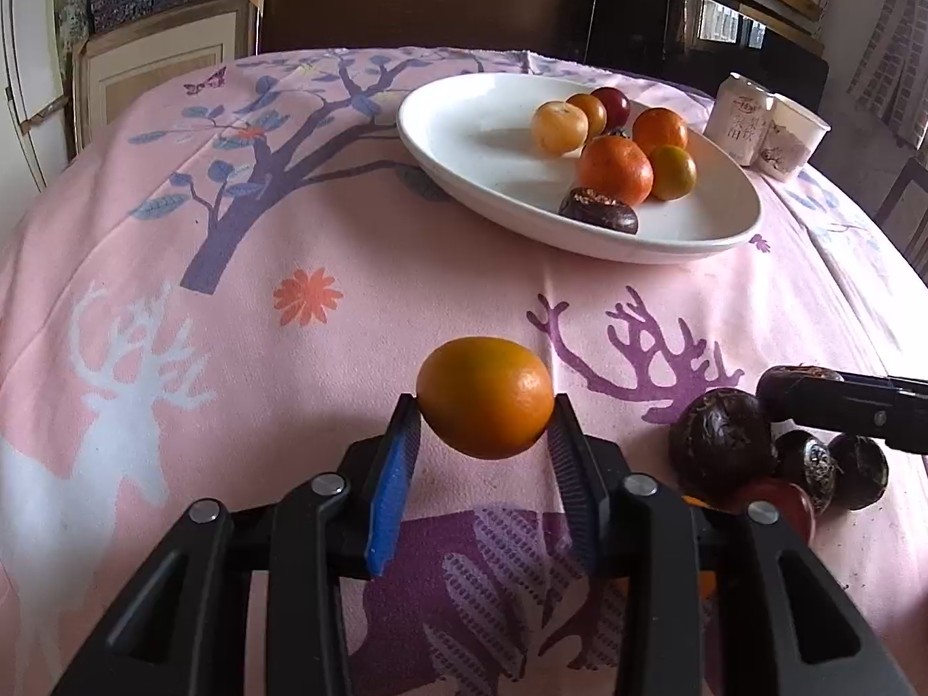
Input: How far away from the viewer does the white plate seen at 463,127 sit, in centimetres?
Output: 29 centimetres
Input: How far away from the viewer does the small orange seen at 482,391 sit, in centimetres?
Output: 10 centimetres
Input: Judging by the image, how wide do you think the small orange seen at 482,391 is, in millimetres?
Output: 37 millimetres
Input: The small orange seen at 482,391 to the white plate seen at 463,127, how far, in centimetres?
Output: 24 centimetres
